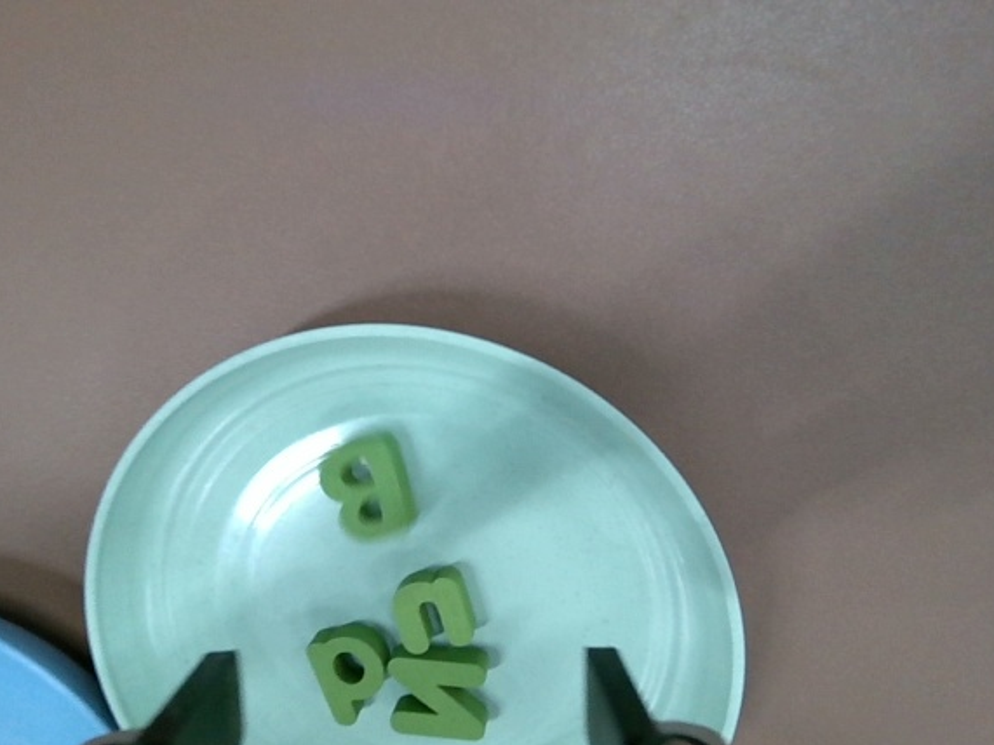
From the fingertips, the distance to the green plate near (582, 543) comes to 6.6 centimetres.
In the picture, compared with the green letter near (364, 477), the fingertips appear lower.
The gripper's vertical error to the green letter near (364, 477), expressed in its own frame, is 3.7 centimetres up.
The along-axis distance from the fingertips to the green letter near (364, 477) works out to 4.9 centimetres.
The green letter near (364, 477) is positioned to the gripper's left.
